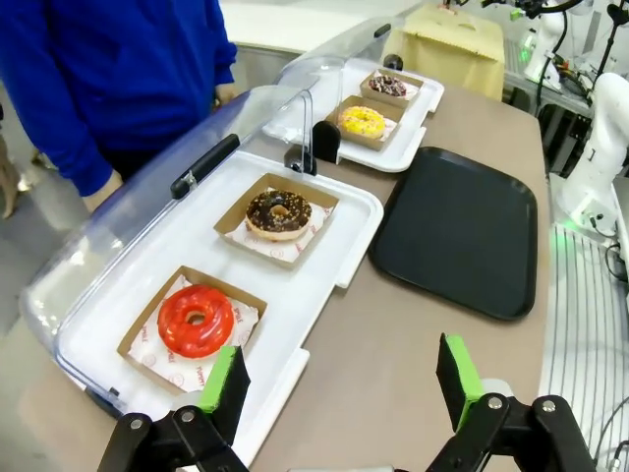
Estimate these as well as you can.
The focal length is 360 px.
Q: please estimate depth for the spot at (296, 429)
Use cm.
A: around 35.0 cm
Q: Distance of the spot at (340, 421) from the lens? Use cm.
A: around 35.7 cm
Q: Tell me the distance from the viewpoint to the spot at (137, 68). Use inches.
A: around 19.8 in
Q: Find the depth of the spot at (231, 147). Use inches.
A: around 13.1 in
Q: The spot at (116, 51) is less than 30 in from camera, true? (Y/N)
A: Y
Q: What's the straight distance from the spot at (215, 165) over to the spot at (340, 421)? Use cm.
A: around 29.7 cm
